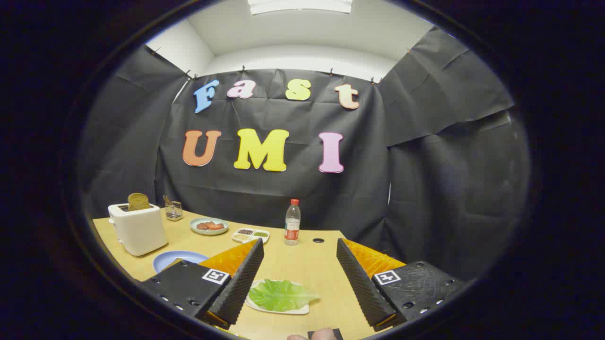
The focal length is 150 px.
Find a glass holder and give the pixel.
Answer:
[173, 210]

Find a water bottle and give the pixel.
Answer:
(293, 223)

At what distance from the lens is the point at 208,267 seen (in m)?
0.062

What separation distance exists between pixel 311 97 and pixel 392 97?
0.622 metres

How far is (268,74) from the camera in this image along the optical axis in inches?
38.95

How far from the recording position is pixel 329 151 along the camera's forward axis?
3.238 feet

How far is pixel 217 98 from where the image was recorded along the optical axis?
3.099 ft

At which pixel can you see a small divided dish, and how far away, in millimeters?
(250, 234), 633 millimeters

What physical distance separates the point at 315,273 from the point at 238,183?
2.585 feet

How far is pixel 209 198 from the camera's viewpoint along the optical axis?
88.9 cm

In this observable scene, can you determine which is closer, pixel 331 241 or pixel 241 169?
pixel 331 241

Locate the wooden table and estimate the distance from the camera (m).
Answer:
[311, 264], 0.426 m

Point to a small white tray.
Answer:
(300, 311)

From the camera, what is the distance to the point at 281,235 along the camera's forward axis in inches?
27.79

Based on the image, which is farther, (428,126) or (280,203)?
(280,203)

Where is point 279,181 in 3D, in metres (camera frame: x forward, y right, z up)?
(0.957, -0.176, -0.063)

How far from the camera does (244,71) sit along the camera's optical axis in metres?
0.970

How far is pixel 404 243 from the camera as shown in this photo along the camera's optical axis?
666mm

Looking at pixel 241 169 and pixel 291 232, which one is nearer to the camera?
pixel 291 232

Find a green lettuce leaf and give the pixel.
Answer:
(280,295)

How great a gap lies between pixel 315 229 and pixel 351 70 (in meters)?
1.545

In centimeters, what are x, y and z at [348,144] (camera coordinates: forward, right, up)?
(98.5, 28.1, 22.1)

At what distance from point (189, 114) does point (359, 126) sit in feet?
4.555
